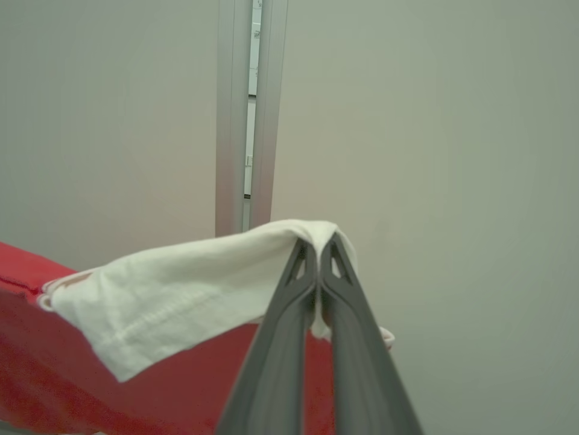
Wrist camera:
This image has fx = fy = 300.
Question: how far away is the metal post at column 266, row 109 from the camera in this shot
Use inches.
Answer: I'd estimate 14.4 in.

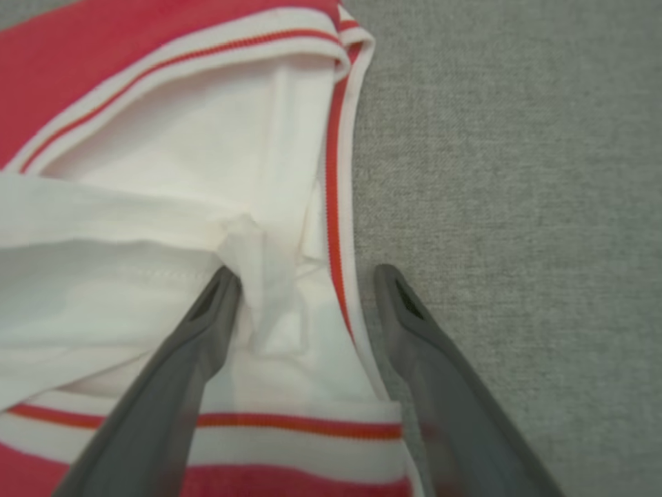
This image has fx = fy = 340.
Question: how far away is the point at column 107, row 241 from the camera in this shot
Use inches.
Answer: I'd estimate 3.4 in.

